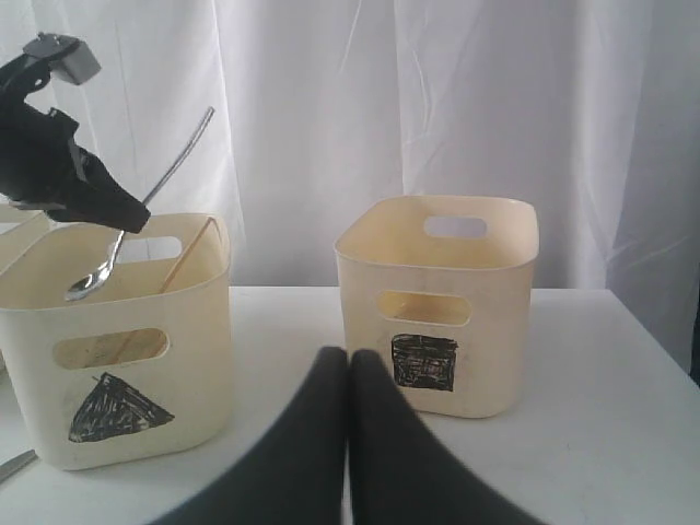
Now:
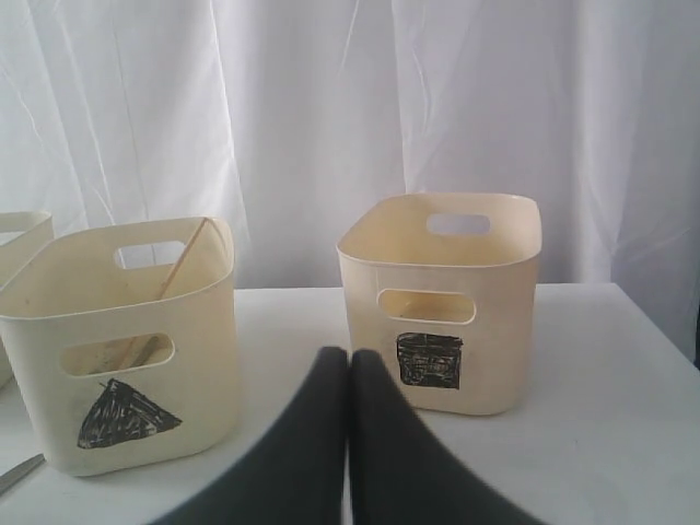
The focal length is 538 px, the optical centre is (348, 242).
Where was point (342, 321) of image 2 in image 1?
[338, 320]
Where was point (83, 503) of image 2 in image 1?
[73, 497]
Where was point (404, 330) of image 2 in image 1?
[399, 331]
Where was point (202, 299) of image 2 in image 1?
[198, 295]
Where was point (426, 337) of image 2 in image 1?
[421, 339]
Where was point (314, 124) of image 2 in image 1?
[314, 123]
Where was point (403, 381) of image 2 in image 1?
[397, 382]
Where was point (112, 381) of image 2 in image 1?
[105, 375]
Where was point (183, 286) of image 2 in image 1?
[178, 281]
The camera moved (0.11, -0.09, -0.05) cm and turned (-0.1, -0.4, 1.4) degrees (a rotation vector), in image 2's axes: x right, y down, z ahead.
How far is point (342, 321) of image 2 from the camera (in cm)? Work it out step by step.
Match in image 1: (338, 320)
Lens distortion: small
Corrected for the turn = (338, 320) rotated by (0.1, 0.4, -1.4) degrees = (344, 319)
Disparity in x = 344 - 342 = 2 px, too small to triangulate
Depth by eye ≈ 68.5 cm
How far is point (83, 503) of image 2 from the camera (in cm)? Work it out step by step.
Match in image 1: (73, 497)
Lens distortion: small
Corrected for the turn = (73, 497) rotated by (0.1, 0.4, -1.4) degrees = (84, 502)
Disparity in x = 84 - 83 = 1 px, too small to triangulate
Depth by eye ≈ 42.3 cm
